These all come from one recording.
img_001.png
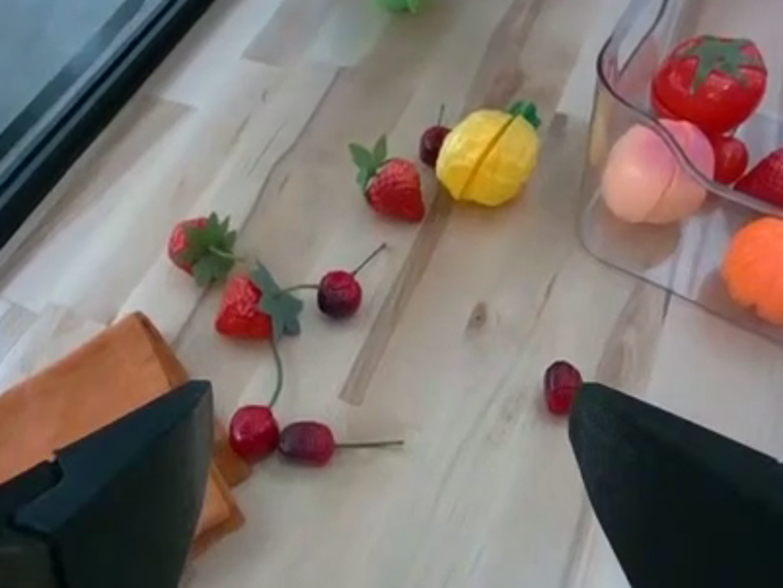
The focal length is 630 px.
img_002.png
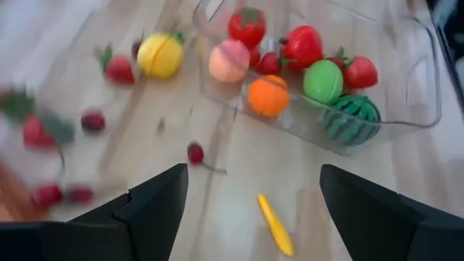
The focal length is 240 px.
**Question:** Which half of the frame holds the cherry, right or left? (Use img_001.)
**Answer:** Right.

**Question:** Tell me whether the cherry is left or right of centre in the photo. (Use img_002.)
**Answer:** Left.

